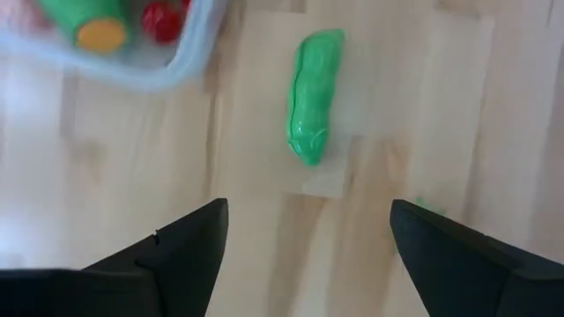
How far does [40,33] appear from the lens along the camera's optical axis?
0.210m

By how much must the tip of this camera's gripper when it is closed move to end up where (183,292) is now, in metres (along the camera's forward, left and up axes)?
(-0.039, 0.035, -0.014)

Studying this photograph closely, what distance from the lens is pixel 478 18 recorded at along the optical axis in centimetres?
20.8

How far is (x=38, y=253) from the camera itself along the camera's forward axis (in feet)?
0.765

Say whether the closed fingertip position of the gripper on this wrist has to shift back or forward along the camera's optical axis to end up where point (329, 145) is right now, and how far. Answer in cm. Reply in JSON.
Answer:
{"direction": "forward", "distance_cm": 10.6}

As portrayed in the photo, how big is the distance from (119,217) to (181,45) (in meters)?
0.146

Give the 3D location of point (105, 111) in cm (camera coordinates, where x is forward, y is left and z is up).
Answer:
(22.5, 14.2, 4.0)

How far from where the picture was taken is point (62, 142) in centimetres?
22.8

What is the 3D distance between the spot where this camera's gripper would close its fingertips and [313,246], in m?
0.121

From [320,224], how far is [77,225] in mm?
197

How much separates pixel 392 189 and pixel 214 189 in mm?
136

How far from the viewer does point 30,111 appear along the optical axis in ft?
0.750

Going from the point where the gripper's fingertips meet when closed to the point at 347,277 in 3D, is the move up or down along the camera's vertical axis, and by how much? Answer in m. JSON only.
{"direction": "down", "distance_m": 0.071}

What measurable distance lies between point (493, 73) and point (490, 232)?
119 millimetres

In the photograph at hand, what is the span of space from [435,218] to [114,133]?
0.232 metres

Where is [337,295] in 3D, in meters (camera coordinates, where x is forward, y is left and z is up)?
(0.221, -0.041, -0.104)

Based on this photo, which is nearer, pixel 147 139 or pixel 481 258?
pixel 481 258

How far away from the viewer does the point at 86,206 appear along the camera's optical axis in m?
0.229

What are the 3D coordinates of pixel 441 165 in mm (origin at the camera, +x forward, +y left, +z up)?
(212, -117, -3)

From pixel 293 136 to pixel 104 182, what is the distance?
15.7cm

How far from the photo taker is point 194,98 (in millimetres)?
221

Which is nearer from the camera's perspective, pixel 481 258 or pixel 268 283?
pixel 481 258

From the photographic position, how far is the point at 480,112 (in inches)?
8.26

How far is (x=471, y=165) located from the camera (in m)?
0.211
